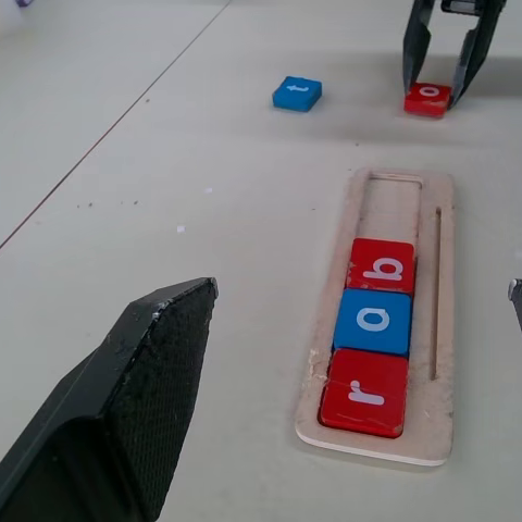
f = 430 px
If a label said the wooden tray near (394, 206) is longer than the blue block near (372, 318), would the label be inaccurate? no
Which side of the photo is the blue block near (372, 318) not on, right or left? left
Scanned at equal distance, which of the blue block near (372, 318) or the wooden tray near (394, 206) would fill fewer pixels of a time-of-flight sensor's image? the blue block
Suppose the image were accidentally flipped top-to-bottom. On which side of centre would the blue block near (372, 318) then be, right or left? right
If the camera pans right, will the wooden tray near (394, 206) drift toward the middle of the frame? yes
